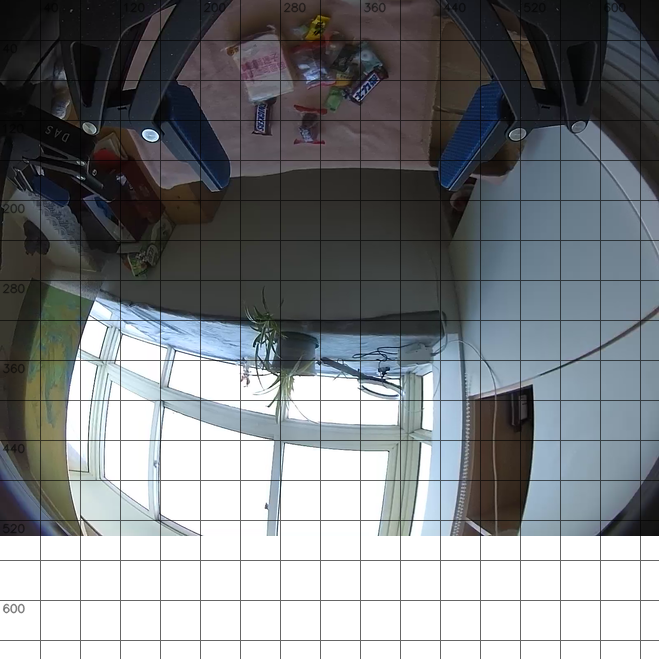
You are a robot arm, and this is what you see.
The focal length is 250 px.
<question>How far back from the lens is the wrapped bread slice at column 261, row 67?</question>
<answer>27.6 cm.</answer>
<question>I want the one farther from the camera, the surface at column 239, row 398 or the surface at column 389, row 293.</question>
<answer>The surface at column 239, row 398.</answer>
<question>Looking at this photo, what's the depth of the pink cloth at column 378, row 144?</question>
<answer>41.8 cm.</answer>
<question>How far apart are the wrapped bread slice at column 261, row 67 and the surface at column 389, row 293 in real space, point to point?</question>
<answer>67.7 cm.</answer>
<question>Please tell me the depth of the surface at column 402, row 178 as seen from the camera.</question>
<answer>103.2 cm.</answer>
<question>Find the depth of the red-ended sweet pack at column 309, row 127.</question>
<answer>36.9 cm.</answer>
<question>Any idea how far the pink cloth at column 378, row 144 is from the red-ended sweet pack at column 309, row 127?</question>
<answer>13.0 cm.</answer>
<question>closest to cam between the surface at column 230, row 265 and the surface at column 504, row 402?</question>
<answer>The surface at column 504, row 402.</answer>
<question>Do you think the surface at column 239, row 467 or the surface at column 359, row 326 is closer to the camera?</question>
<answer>The surface at column 359, row 326.</answer>
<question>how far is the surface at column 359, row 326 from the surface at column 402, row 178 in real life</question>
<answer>67.1 cm.</answer>
